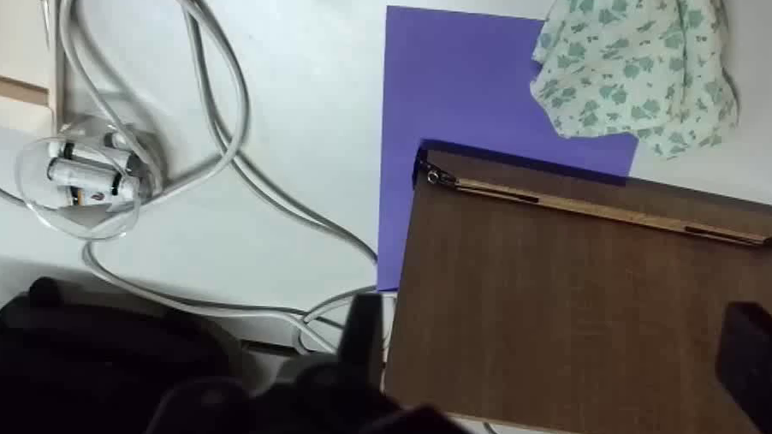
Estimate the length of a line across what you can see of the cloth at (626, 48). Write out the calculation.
Real size ≈ 16.7 cm
Edges: (533, 48), (727, 48)
Size in the image = 727 - 533 = 194 px
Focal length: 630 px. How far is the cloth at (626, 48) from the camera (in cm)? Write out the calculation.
Distance from the camera = focal length * real size / size in the image = 630 * 16.7 / 194 = 54.2 cm
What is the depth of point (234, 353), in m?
0.854
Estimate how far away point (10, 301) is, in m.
0.799
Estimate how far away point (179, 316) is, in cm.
81.0
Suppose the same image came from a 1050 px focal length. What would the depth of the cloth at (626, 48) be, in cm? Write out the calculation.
Distance from the camera = focal length * real size / size in the image = 1050 * 16.7 / 194 = 90.4 cm
